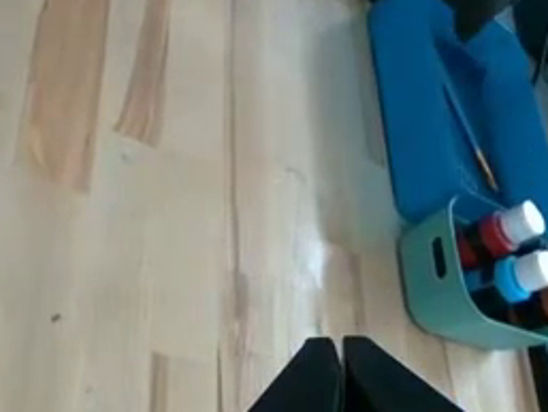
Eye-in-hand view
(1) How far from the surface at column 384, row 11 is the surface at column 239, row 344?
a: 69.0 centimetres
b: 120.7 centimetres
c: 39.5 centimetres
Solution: c
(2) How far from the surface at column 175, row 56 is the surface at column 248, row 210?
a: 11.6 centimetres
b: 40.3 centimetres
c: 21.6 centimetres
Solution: a
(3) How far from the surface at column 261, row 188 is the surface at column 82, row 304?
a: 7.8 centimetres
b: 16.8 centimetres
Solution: b
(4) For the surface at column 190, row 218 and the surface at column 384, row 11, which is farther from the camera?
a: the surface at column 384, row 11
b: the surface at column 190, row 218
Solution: a
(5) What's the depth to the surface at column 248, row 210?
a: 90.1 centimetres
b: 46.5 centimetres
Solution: b
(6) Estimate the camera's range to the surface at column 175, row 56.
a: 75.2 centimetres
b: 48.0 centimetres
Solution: b
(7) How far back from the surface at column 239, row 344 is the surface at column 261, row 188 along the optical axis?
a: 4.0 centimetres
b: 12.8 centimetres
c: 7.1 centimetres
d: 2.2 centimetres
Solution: c
